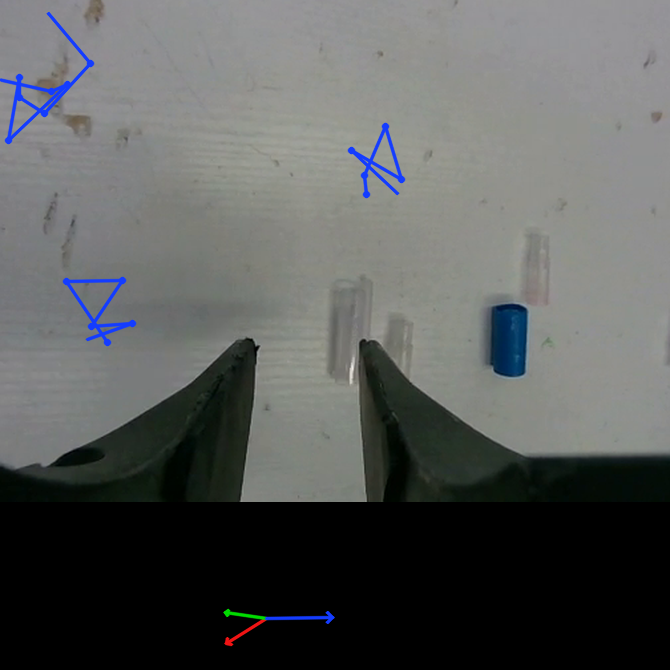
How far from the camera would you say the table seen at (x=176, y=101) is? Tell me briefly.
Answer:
Depth: 19 cm.
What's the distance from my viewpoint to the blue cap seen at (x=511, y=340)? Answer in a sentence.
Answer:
The blue cap seen at (x=511, y=340) sits about 23 cm away.
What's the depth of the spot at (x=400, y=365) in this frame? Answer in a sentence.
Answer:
It's 23 cm away.
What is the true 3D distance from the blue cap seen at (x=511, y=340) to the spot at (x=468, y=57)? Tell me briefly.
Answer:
About 13 cm apart.
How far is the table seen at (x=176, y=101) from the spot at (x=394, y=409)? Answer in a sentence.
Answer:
That's roughly 14 cm.
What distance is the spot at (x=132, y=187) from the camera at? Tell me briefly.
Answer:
19 cm from the camera.
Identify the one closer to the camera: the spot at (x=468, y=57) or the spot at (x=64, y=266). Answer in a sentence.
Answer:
The spot at (x=64, y=266) is in front.
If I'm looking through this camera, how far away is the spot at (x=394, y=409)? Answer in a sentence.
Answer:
That's 9 cm.
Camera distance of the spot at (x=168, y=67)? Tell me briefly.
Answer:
About 19 cm.
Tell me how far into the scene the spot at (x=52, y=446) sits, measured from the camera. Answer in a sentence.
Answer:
It's about 19 cm away.
